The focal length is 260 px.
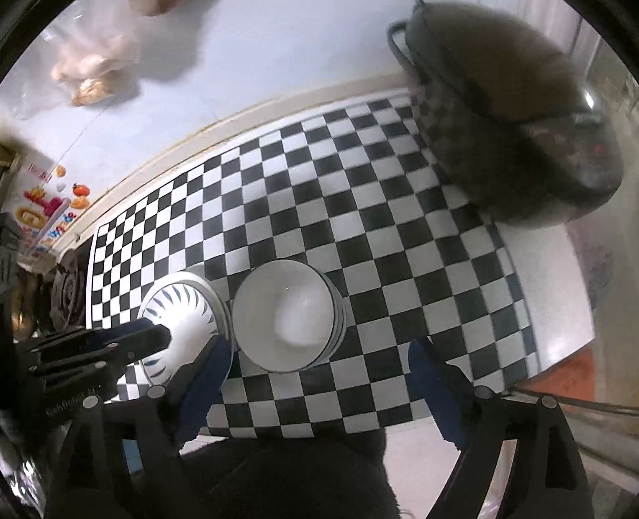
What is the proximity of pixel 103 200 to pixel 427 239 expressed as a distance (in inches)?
28.12

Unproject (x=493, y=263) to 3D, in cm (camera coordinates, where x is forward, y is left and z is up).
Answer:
(27.4, -22.0, -0.3)

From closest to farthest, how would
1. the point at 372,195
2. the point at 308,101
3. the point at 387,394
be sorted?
the point at 387,394, the point at 372,195, the point at 308,101

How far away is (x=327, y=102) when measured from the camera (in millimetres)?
389

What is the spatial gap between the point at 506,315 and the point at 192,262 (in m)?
0.442

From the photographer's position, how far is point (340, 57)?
377mm

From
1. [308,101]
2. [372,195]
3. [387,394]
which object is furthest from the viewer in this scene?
[308,101]

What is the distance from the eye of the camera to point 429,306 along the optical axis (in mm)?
279

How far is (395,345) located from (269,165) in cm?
30.3

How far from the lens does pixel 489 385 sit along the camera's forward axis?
0.239 m

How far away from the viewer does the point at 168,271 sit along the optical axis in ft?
1.184

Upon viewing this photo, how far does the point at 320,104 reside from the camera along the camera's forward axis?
0.391m

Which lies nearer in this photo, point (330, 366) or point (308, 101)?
point (330, 366)

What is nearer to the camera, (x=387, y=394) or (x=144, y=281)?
(x=387, y=394)

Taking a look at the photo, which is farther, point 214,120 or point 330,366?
point 214,120

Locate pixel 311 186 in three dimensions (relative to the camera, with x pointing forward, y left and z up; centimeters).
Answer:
(34.2, 1.1, 9.9)

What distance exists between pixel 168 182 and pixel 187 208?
0.100m

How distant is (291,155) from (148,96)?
34.0cm

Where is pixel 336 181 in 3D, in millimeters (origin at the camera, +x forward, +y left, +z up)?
(337, -23, 105)

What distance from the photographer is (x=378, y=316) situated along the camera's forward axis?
28.8 cm

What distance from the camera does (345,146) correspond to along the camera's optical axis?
34.9 cm

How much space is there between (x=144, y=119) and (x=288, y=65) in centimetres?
32.0

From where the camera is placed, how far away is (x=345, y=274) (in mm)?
307
